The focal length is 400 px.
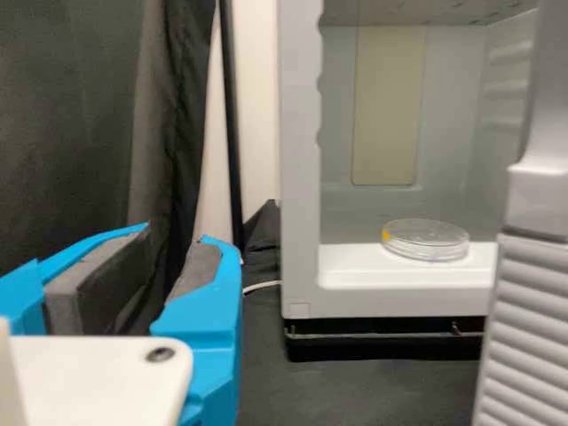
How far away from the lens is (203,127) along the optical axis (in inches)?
38.33

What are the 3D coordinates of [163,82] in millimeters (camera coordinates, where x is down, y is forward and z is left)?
(-287, 903, 265)

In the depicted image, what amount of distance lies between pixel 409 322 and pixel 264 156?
29.22 inches

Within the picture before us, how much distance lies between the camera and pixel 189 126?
3.148 ft

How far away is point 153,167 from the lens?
3.002 ft

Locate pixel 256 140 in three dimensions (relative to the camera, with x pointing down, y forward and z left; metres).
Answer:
(-0.176, 1.016, 0.064)

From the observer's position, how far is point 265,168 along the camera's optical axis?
1.036m

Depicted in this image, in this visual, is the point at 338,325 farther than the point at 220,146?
No

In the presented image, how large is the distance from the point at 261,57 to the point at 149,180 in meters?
0.397

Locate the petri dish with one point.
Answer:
(427, 240)

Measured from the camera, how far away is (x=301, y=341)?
350 millimetres

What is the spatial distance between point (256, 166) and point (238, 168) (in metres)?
0.049

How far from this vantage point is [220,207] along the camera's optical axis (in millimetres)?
1058

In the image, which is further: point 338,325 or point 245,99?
point 245,99

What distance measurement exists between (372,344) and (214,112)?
76.9 cm

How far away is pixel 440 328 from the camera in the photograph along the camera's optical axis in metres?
0.341

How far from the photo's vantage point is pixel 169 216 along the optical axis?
1.007 m
